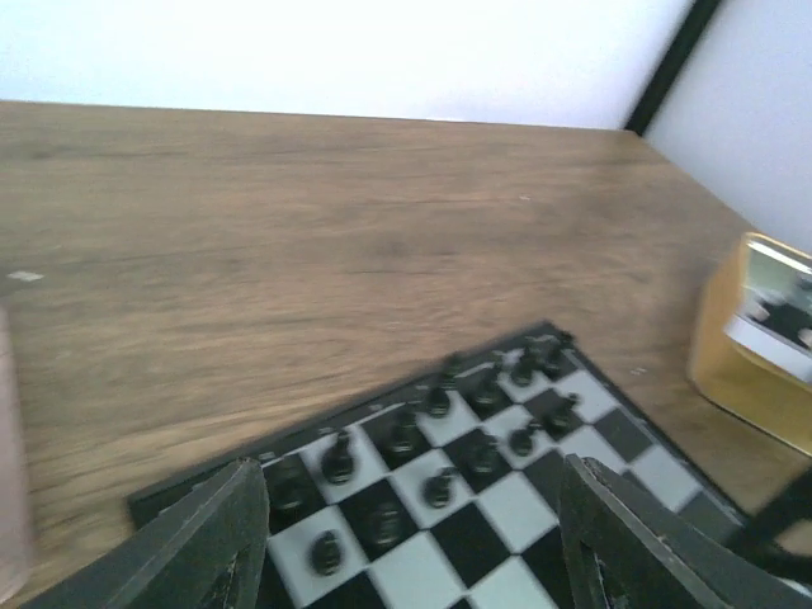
Distance from the fingertips to the black pawn @ <325, 552>: 0.137 m.
In the gripper's frame, the board @ <480, 548> sits relative to its pointing line, up or down, at 0.126 m down.
The sideways correction needed to align the end effector with the board @ <480, 548> is 0.031 m to the right.
